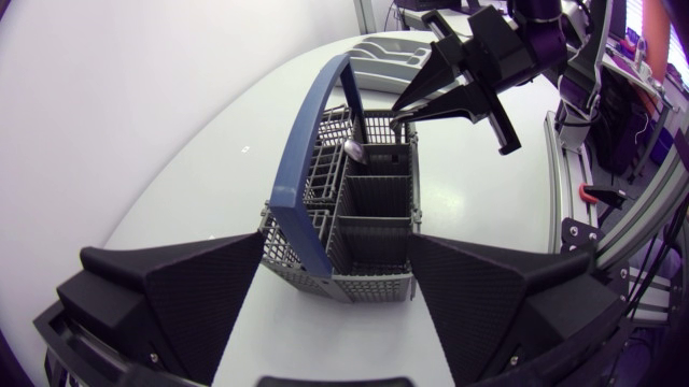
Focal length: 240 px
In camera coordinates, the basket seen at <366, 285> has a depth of 21cm.
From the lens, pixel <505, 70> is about 14cm away.
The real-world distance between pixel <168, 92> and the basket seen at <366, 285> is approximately 71cm.
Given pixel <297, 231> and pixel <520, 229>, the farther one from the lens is pixel <520, 229>.
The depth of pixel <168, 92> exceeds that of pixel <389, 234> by 32cm.
